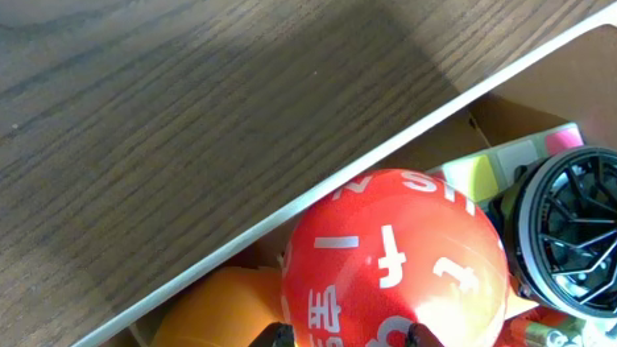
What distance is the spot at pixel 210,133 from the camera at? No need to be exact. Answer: ~20 cm.
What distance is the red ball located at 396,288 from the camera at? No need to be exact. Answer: ~9 cm.
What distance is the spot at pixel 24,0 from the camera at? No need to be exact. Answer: ~20 cm.
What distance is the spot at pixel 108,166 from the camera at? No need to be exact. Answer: ~19 cm.
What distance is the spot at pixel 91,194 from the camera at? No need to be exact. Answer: ~19 cm.
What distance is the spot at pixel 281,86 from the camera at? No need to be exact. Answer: ~20 cm.
